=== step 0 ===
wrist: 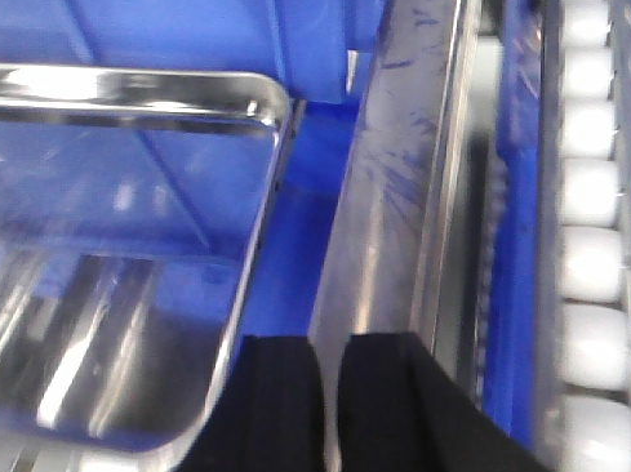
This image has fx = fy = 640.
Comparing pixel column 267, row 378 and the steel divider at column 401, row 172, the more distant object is the steel divider at column 401, row 172.
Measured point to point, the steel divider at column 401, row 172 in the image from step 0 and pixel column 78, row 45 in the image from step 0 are 19.3 centimetres apart.
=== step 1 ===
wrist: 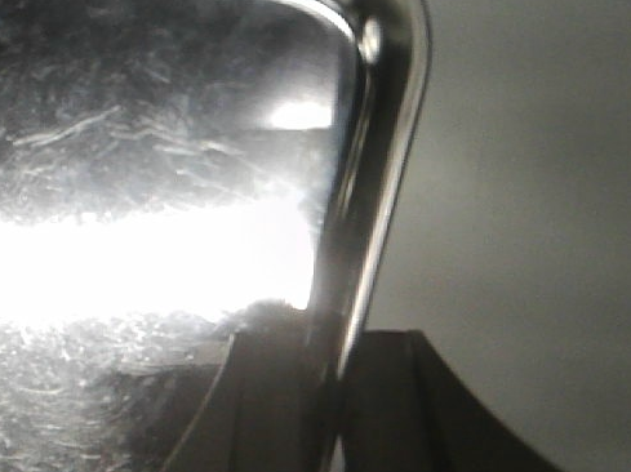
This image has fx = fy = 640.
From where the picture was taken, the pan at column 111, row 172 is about 15.0 centimetres away.
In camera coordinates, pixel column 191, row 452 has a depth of 8.4 centimetres.
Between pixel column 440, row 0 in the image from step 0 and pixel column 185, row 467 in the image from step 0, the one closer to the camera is pixel column 185, row 467 in the image from step 0.
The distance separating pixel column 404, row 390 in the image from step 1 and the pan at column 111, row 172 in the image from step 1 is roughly 8.9 centimetres.
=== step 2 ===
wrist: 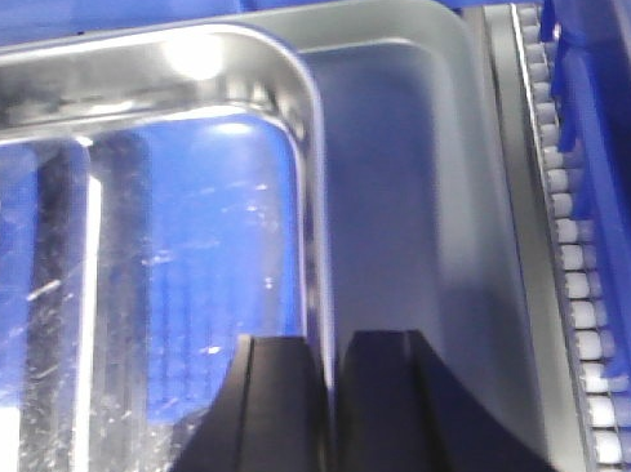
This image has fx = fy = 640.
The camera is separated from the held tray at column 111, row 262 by 24.1 centimetres.
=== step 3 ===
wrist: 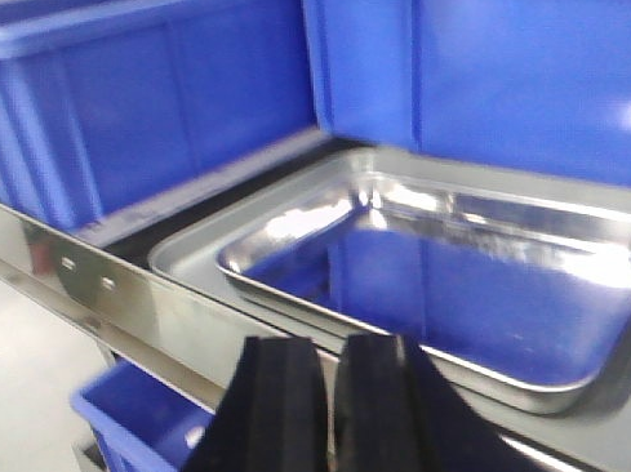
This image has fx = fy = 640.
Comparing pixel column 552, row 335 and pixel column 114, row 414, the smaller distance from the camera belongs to pixel column 552, row 335.
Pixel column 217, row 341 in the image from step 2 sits 22.8 centimetres from the camera.
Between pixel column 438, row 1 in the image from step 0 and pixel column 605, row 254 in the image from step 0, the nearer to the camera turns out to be pixel column 605, row 254 in the image from step 0.
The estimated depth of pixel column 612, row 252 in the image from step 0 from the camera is 25.6 centimetres.
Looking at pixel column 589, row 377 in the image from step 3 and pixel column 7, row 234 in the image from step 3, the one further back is pixel column 7, row 234 in the image from step 3.
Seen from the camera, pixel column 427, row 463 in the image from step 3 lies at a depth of 7.8 centimetres.
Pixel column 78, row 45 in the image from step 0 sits 34.0 centimetres from the camera.
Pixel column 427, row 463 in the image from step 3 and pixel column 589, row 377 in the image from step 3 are 24.9 centimetres apart.
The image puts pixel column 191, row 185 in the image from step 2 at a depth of 24.2 centimetres.
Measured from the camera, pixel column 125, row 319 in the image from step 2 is 23.5 centimetres away.
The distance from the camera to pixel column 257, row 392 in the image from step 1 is 9.8 centimetres.
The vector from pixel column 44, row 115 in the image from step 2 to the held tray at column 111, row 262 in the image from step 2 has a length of 6.4 centimetres.
